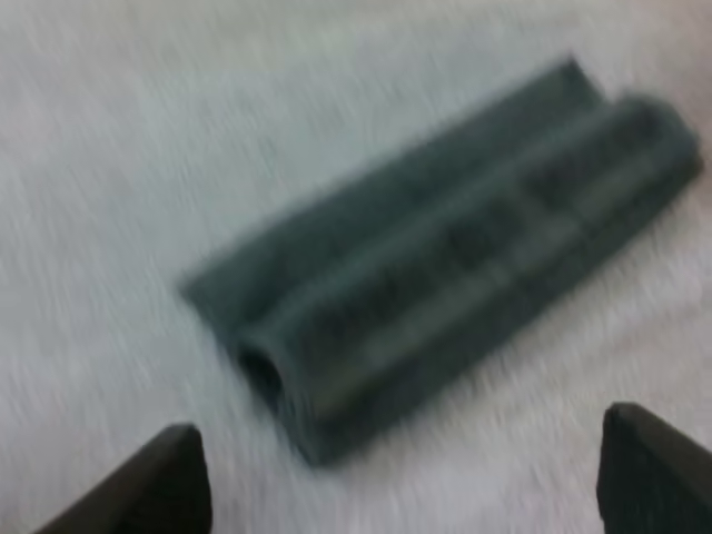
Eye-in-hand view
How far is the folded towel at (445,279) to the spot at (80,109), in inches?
8.2
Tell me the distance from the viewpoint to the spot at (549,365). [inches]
14.1
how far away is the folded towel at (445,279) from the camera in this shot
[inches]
14.2
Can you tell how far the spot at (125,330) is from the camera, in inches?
12.4
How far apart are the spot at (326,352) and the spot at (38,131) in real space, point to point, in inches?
7.1
